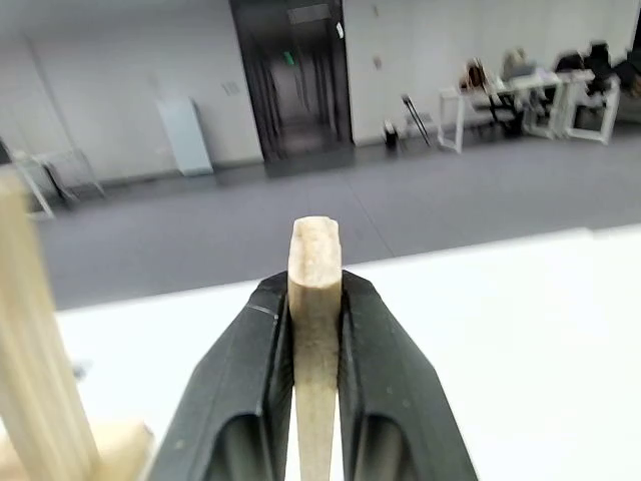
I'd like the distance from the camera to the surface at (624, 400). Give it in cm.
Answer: Approximately 22.7 cm
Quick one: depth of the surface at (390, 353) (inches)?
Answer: Approximately 2.5 in
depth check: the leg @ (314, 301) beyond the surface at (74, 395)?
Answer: Nope
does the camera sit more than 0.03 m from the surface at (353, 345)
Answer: Yep
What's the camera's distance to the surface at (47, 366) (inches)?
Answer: Approximately 7.2 in
